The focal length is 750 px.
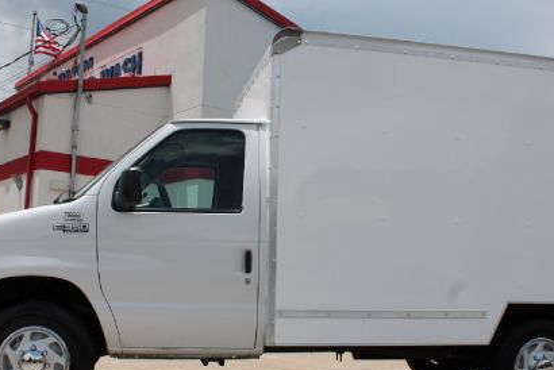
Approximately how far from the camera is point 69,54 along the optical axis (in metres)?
25.3

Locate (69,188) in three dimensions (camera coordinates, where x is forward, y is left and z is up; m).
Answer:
(17.37, 4.71, -0.08)

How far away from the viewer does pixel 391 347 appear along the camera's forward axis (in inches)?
246

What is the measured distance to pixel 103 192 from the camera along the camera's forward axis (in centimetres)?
612

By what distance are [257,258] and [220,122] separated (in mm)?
1206

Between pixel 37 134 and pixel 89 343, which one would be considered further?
pixel 37 134

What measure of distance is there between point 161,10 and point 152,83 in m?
2.31

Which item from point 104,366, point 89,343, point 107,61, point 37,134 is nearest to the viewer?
point 89,343

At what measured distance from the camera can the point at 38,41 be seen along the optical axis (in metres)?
27.4

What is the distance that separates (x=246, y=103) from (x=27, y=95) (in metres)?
11.8

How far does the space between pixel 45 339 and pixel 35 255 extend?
654mm

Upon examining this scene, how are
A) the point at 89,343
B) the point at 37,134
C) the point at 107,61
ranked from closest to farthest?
1. the point at 89,343
2. the point at 37,134
3. the point at 107,61

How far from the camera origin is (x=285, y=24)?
1965 centimetres

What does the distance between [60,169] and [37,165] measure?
19.6 inches

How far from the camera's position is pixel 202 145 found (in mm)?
6340

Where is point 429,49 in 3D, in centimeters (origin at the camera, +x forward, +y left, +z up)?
(651, -131, 117)

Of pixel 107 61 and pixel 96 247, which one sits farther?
pixel 107 61

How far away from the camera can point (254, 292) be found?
6061 mm

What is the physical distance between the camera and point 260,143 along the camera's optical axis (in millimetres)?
6321

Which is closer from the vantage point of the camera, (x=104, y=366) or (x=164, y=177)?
(x=164, y=177)

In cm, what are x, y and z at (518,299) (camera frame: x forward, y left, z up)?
(637, -207, -98)

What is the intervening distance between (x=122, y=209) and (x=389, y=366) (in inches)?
221

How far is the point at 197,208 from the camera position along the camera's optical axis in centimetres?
614
